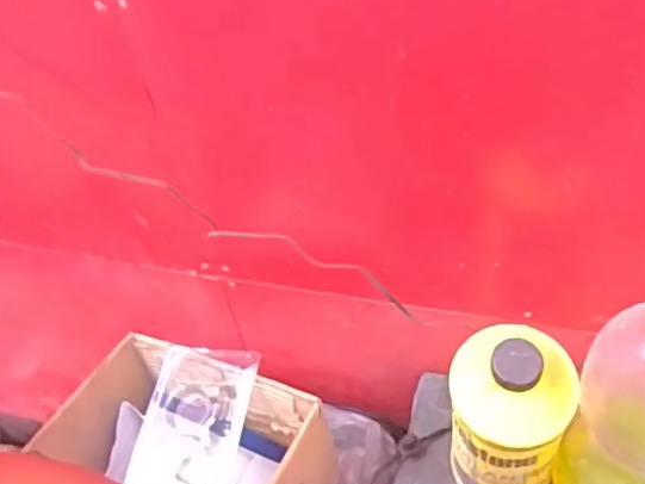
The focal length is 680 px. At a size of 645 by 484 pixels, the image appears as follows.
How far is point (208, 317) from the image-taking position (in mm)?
757

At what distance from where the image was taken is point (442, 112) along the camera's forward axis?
0.44 m

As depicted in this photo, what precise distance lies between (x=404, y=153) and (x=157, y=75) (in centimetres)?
18.4

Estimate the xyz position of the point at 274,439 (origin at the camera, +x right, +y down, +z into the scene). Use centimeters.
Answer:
(-4.4, 19.0, 67.9)

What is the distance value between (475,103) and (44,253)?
0.49m

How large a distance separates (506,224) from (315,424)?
0.24 meters

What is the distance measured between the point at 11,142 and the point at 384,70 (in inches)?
14.17

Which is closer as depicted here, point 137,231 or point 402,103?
point 402,103

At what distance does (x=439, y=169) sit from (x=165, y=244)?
29.2 cm

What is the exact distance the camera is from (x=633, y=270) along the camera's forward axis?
1.657 feet

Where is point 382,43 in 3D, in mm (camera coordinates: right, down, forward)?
(35, -116, 390)

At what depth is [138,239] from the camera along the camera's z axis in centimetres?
66.8

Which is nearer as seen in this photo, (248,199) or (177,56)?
(177,56)

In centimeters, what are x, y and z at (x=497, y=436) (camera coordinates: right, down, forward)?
(11.8, 13.0, 45.5)

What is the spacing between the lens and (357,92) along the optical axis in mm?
442

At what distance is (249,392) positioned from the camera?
2.131ft

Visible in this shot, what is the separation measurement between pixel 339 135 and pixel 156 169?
0.555 ft

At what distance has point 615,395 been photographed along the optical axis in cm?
41.7

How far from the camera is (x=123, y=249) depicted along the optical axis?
68.5 centimetres

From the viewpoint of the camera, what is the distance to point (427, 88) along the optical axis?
0.42 metres

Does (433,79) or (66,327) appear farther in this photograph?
(66,327)

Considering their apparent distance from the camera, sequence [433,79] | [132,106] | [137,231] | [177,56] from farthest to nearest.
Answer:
[137,231]
[132,106]
[177,56]
[433,79]

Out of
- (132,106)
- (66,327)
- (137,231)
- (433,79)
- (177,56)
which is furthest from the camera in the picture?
(66,327)
